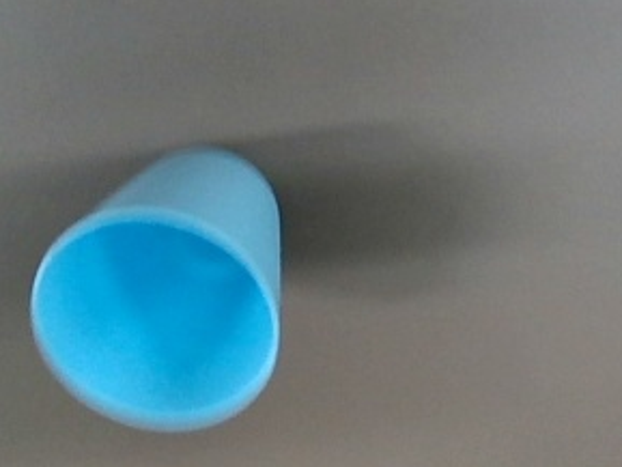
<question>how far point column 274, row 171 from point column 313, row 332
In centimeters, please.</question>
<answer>7.4 cm</answer>
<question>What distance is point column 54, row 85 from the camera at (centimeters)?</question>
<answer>31.6 cm</answer>
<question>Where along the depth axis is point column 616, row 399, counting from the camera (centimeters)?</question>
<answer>35.4 cm</answer>
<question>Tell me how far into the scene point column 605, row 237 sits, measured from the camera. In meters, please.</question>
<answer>0.321 m</answer>
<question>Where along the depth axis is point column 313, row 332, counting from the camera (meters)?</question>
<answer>0.353 m</answer>
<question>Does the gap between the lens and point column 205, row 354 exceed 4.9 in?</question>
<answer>yes</answer>
